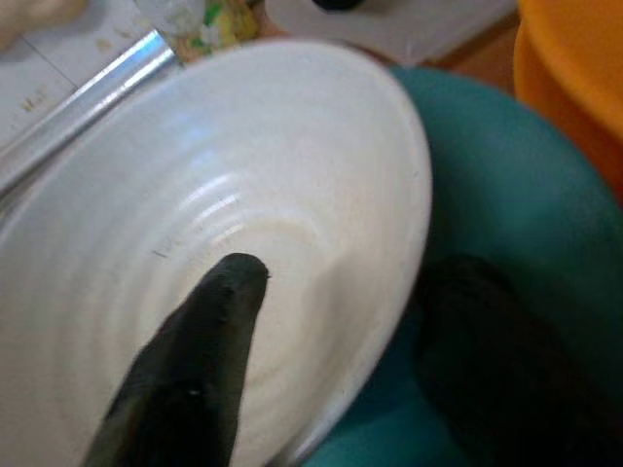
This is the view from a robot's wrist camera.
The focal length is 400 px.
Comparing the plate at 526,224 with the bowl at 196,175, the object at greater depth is the bowl.
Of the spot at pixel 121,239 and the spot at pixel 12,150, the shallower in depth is the spot at pixel 121,239.
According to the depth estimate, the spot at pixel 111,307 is 6.6 inches from the camera.
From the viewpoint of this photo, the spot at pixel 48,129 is 18.7 inches away.
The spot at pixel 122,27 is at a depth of 17.4 inches.
